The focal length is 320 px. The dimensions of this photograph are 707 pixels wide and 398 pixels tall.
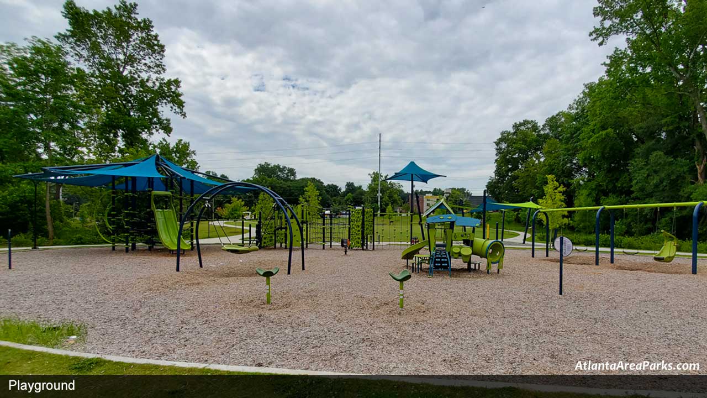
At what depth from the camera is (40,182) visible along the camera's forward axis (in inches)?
661

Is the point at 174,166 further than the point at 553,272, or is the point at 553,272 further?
the point at 174,166

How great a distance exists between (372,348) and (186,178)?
1122cm

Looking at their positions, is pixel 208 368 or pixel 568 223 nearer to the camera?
pixel 208 368

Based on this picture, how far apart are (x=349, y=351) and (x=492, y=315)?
2764 millimetres

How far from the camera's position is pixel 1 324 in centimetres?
457

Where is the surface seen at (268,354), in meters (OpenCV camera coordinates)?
(-0.97, 1.77, 3.64)

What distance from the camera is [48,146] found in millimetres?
15414

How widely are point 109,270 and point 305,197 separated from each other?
58.8 feet

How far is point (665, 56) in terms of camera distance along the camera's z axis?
19500 millimetres

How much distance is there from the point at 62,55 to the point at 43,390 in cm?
2047

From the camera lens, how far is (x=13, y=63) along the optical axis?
48.1ft

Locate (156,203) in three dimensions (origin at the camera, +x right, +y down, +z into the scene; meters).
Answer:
(-9.46, 0.23, 15.34)

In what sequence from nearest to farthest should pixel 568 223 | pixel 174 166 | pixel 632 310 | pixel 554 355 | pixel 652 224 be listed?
pixel 554 355 → pixel 632 310 → pixel 174 166 → pixel 652 224 → pixel 568 223

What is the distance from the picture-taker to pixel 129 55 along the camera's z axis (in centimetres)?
2205

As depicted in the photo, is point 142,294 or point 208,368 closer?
point 208,368

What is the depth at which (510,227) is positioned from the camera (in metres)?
39.4

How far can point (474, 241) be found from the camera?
31.4 ft

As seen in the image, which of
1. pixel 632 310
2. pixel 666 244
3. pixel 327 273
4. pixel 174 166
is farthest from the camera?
pixel 174 166

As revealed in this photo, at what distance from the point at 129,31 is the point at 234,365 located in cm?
2664

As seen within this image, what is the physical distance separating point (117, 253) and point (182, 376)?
12.3 metres

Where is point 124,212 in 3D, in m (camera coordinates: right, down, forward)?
(-9.03, 0.53, 12.56)

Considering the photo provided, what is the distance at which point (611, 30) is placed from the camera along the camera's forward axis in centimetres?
2145
